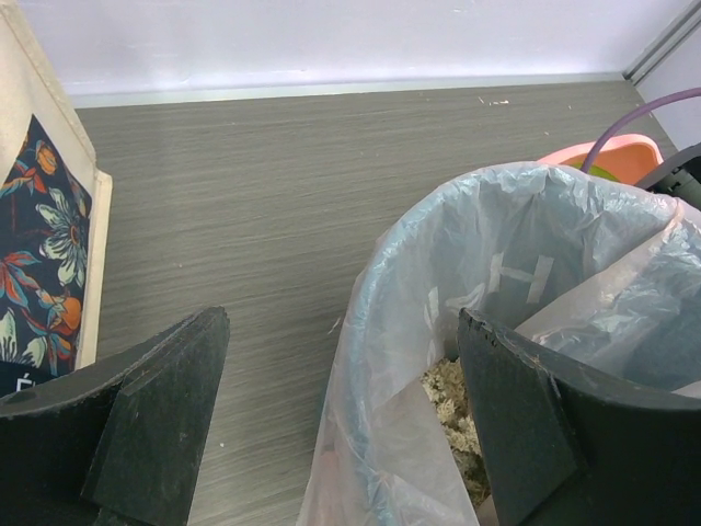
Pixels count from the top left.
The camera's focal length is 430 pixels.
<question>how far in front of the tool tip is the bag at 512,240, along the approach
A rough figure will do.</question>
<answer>11 cm</answer>
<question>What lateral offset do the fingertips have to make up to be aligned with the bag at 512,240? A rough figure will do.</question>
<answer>11 cm right</answer>
